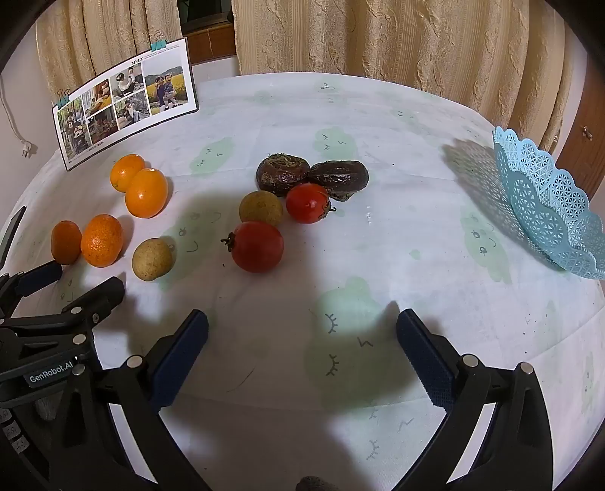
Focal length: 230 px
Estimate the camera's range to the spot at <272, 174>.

0.157 m

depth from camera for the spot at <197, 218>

0.158 m

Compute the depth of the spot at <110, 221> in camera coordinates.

0.124 m

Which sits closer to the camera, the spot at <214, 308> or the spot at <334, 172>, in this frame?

the spot at <214, 308>

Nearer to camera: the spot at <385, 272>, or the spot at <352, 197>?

the spot at <385, 272>

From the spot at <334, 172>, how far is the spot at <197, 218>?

0.103 m

